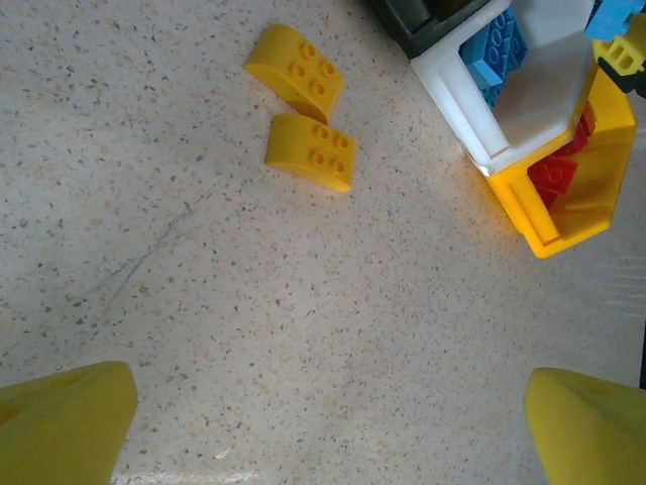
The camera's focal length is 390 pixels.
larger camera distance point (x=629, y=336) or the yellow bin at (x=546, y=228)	point (x=629, y=336)
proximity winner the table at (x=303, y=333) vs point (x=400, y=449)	the table at (x=303, y=333)
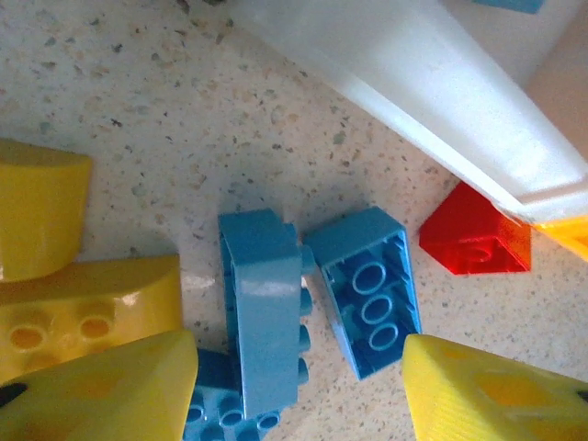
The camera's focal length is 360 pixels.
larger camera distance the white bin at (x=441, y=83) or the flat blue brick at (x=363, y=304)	the flat blue brick
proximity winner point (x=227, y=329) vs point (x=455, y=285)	point (x=227, y=329)
